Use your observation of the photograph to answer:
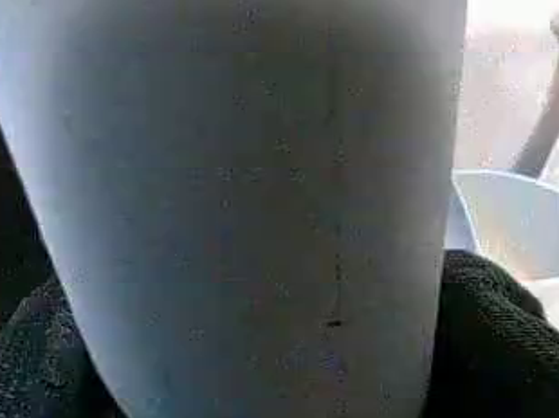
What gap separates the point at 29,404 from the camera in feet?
0.232

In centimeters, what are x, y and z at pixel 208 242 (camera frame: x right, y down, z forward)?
(-0.6, 0.3, 6.0)

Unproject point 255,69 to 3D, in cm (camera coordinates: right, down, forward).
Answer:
(-0.2, -1.0, 5.2)

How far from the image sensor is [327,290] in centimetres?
6.5

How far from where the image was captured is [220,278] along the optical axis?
0.203 ft

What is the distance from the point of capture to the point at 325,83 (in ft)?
0.177

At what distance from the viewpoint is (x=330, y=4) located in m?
0.051

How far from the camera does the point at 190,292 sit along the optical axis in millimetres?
63

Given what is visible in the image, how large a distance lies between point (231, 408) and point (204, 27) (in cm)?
3.9

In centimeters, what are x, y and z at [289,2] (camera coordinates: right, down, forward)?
(0.1, -1.4, 5.0)

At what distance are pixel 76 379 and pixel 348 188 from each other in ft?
0.128

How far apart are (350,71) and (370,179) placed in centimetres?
1.0

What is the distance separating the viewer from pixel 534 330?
0.086 metres

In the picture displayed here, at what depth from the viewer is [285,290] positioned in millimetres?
63

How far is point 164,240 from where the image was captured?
0.061 meters

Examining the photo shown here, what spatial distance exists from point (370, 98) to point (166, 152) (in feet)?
0.054
